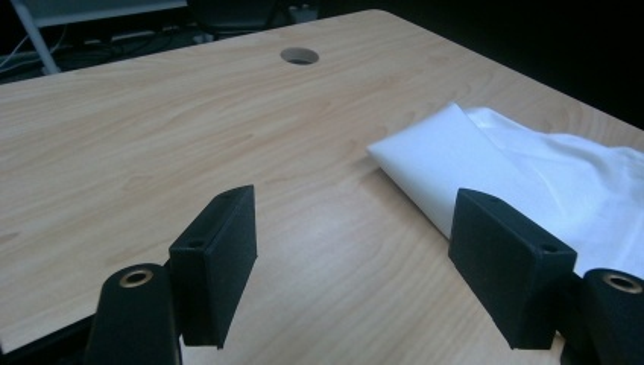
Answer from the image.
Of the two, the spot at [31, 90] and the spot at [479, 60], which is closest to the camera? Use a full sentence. From the camera's viewpoint, the closer of the spot at [31, 90] and the spot at [479, 60] is the spot at [31, 90].
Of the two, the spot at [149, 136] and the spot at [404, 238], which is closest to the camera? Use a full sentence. From the camera's viewpoint, the closer of the spot at [149, 136] and the spot at [404, 238] is the spot at [404, 238].
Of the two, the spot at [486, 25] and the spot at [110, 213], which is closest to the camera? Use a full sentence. From the camera's viewpoint, the closer of the spot at [486, 25] and the spot at [110, 213] is the spot at [110, 213].
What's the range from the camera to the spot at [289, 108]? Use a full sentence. From the viewpoint of this photo, the spot at [289, 108] is 13.3 inches away.
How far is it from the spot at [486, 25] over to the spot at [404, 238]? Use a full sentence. The distance of the spot at [486, 25] from the spot at [404, 238] is about 19.8 inches.
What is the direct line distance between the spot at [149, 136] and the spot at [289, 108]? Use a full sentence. The 3D distance between the spot at [149, 136] and the spot at [289, 108] comes to 5.2 inches.
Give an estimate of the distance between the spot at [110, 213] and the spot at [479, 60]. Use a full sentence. The vector from the spot at [110, 213] to the spot at [479, 60] has a length of 19.5 inches.
